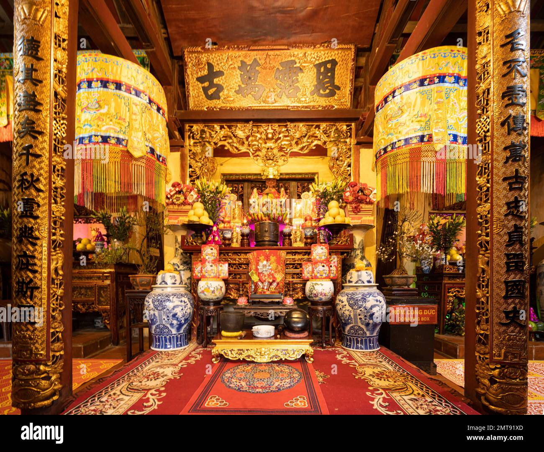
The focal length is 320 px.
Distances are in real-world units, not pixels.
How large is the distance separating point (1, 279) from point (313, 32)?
5.64m

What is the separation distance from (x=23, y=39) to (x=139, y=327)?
105 inches

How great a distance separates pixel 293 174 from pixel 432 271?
288 centimetres

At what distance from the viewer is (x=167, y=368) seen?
9.09 ft

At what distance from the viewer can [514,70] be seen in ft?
5.89

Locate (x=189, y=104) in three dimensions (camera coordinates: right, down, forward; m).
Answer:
(-1.30, -1.92, 5.05)

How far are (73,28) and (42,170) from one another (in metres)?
1.00

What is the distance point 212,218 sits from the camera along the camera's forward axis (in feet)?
14.3

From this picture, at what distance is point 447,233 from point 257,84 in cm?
376

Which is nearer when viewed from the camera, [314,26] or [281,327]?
[281,327]

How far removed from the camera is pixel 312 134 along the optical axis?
506 centimetres

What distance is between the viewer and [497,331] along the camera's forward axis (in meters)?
1.78

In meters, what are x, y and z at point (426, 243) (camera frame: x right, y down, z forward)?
(2.33, 0.27, 4.83)

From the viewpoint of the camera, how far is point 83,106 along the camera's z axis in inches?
95.6

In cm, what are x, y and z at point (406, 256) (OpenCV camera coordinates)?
(208, 47, 495)

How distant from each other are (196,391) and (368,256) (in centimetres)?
347

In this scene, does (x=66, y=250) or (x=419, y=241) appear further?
(x=419, y=241)

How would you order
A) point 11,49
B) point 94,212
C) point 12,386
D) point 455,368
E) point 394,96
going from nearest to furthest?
point 12,386 < point 394,96 < point 455,368 < point 11,49 < point 94,212

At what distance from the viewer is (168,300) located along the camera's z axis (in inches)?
132

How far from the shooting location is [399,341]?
341 centimetres

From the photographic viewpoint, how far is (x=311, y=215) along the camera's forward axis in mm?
4703

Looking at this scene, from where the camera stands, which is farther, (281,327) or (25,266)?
(281,327)

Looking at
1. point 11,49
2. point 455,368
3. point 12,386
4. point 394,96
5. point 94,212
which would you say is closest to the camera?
point 12,386
